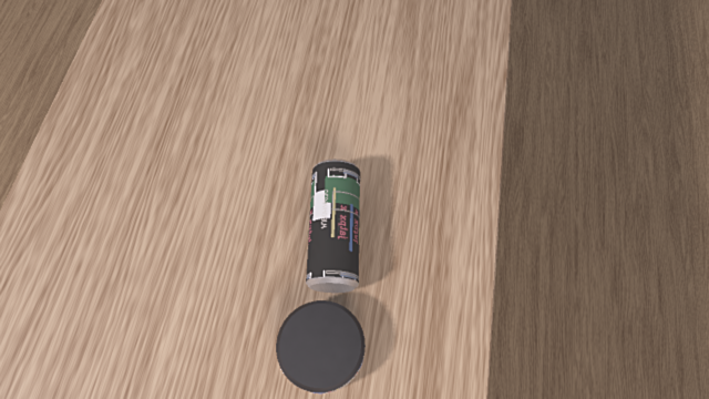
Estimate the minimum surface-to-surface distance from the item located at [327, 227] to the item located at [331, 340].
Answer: 0.5 inches
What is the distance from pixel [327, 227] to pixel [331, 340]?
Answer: 4.3 inches
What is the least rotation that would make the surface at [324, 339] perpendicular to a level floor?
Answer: 90°
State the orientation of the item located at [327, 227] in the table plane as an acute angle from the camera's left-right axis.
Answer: 89°
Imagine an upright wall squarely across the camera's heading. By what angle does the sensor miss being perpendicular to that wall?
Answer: 23°
